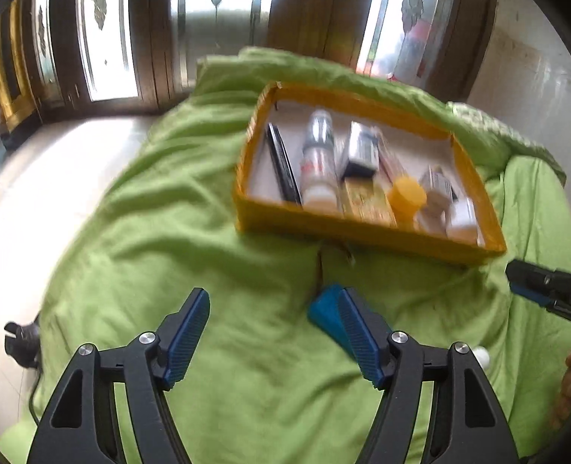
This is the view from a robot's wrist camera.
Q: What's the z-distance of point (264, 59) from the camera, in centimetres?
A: It's roughly 30.2 cm from the lens.
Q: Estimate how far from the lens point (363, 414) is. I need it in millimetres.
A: I'd say 117 mm.
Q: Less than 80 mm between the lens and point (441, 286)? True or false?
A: False.
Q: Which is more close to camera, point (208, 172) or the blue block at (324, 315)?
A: That's the blue block at (324, 315).
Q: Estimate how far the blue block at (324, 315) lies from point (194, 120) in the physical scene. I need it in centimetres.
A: Just about 25.5 cm.
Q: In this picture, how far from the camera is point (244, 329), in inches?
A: Point (244, 329) sits about 5.8 in away.
